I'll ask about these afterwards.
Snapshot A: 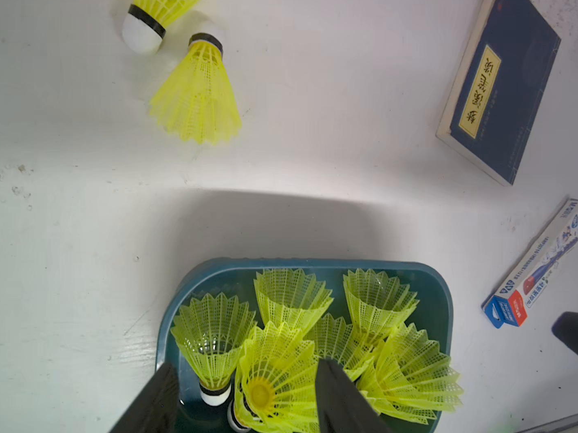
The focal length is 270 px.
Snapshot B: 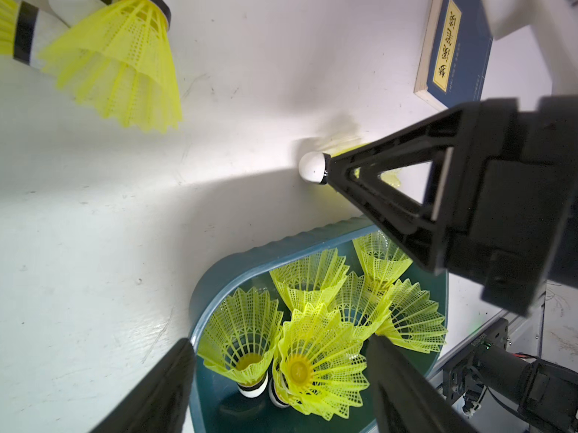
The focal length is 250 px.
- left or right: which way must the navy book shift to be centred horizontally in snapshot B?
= left
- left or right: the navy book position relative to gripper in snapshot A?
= right
